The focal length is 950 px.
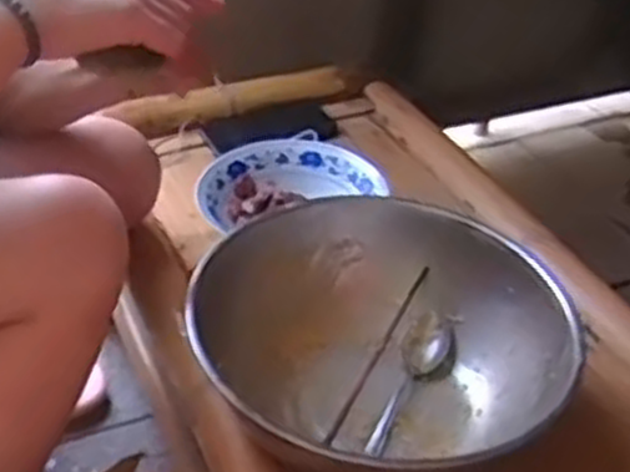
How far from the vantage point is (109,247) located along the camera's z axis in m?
0.763

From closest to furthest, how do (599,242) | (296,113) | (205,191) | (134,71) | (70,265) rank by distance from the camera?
(134,71) < (70,265) < (205,191) < (296,113) < (599,242)

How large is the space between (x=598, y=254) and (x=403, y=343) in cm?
88.0

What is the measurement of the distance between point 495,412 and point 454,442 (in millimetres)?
44

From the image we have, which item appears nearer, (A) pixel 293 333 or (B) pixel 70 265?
(B) pixel 70 265

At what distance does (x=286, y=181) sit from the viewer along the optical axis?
1053 millimetres

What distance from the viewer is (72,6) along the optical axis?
552 millimetres

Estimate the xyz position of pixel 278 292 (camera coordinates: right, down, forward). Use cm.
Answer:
(-3.4, 5.2, 87.7)

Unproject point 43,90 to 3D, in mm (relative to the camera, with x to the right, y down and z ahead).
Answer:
(-257, -138, 871)

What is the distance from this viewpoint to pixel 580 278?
98.9cm

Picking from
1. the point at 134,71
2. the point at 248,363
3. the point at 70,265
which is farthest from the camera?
the point at 248,363

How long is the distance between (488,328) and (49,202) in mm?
410

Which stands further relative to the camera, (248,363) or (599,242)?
(599,242)

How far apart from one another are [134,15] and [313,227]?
354 mm

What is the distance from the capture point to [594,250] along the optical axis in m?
1.691

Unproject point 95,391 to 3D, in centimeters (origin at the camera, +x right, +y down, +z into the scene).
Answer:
(-28.4, 20.3, 121.1)

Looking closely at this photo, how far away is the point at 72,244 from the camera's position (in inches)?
29.50

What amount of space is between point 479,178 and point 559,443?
0.365 metres

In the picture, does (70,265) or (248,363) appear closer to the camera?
(70,265)

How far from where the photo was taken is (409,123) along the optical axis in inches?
48.48

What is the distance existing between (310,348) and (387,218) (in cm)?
13.9

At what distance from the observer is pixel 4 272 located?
2.400ft

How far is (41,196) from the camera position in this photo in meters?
0.736
